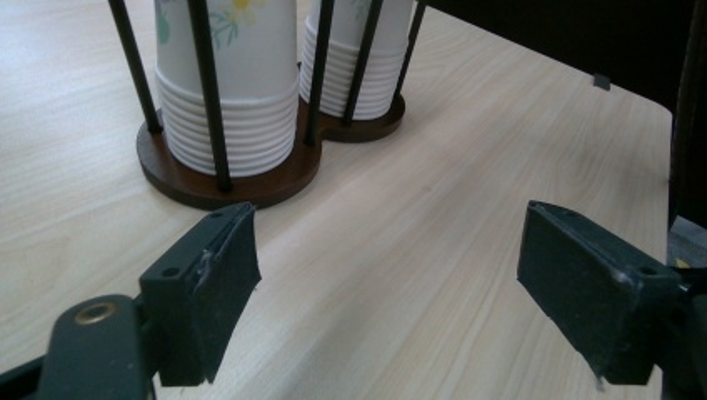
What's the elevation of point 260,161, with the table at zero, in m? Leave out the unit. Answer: 0.021
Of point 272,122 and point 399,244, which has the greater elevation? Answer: point 272,122
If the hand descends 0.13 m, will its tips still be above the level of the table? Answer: No.
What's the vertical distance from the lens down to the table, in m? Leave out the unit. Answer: 0.152
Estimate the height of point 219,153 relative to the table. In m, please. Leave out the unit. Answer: 0.037
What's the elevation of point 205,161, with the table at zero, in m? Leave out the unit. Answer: 0.020
